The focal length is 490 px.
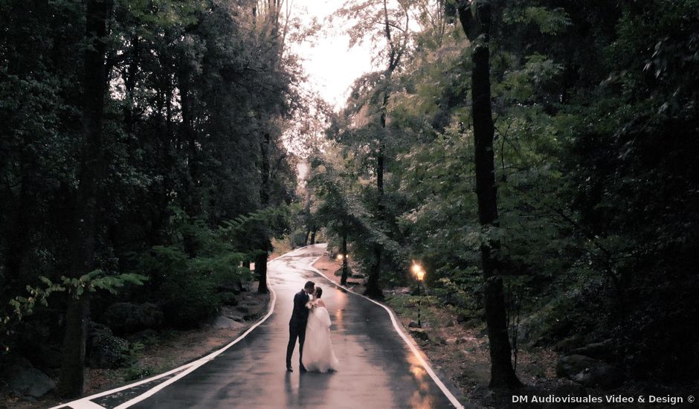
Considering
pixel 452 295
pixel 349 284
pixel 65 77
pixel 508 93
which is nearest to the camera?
pixel 508 93

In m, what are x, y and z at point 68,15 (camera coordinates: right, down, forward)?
(-6.42, -4.32, 11.13)

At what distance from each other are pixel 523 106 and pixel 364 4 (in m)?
16.5

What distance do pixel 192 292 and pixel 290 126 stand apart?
47.8 ft

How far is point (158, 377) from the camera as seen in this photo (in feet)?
32.8

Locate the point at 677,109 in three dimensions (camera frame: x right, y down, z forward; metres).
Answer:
(3.35, -0.97, 4.98)

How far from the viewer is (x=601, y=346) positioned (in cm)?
1032

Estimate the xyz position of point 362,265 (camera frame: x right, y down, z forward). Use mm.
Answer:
(1070, 5043, 40094)

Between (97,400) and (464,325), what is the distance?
53.5ft

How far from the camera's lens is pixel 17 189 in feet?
40.1

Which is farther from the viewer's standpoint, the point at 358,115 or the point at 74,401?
the point at 358,115

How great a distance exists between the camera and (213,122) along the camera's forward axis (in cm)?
2030

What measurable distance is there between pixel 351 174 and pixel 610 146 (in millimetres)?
28839

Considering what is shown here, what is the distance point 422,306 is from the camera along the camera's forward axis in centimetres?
2656

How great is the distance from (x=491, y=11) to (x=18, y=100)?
9747 millimetres

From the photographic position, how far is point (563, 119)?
10.8 metres

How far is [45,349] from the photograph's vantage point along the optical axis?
1237cm

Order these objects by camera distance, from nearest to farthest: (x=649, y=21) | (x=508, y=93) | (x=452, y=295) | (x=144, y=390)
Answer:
(x=649, y=21), (x=144, y=390), (x=508, y=93), (x=452, y=295)

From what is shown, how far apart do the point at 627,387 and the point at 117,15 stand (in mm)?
13778

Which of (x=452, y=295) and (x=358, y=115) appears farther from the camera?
(x=358, y=115)

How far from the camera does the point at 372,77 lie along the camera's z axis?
32812 mm

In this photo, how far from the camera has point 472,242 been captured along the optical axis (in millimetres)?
8250

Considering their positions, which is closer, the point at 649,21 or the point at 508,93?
the point at 649,21
